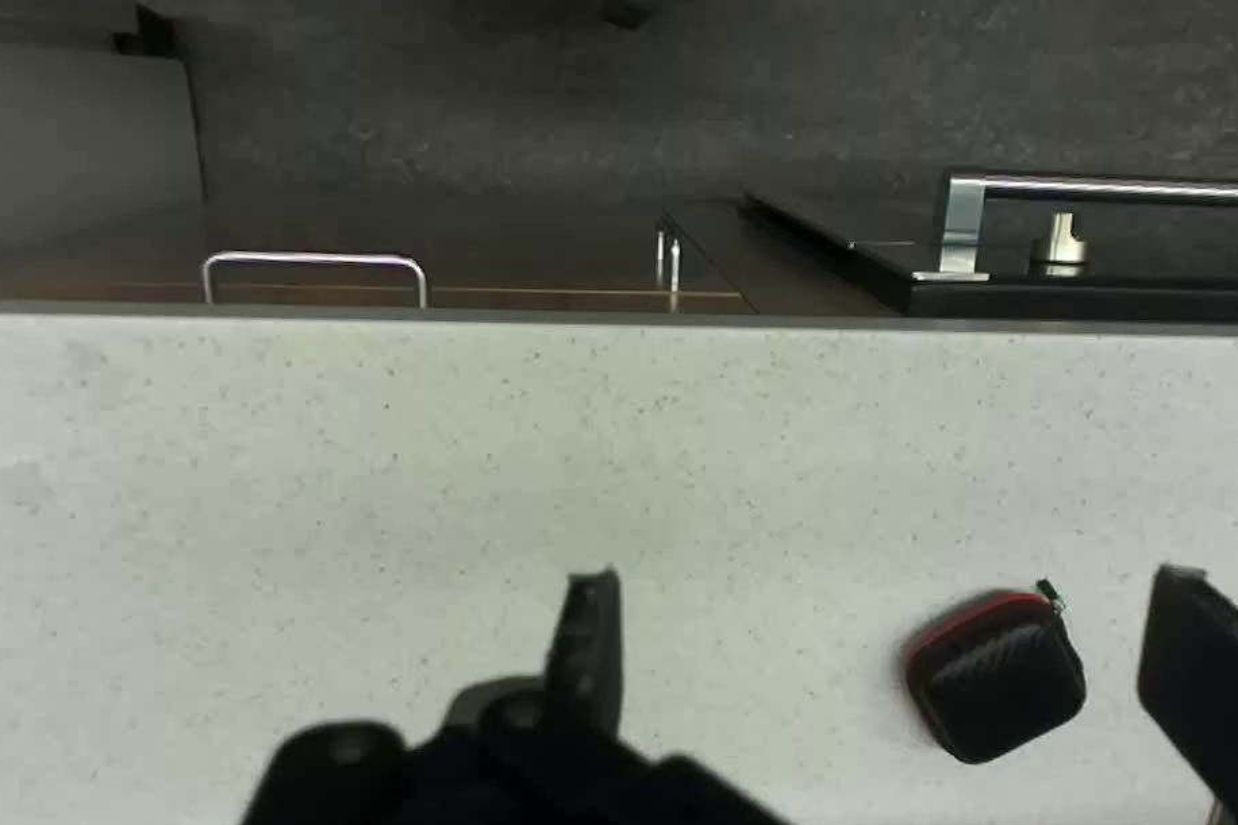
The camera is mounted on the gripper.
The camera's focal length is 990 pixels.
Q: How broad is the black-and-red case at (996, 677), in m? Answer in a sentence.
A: The black-and-red case at (996, 677) measures 0.076 m across.
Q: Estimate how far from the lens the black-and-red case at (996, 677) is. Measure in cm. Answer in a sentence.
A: From the lens, the black-and-red case at (996, 677) is about 44.8 cm away.
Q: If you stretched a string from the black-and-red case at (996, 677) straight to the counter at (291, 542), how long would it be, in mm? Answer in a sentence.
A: The distance separating the black-and-red case at (996, 677) and the counter at (291, 542) is roughly 314 mm.
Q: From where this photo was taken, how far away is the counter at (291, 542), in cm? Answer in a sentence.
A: Relative to the camera, the counter at (291, 542) sits at a depth of 41.6 cm.
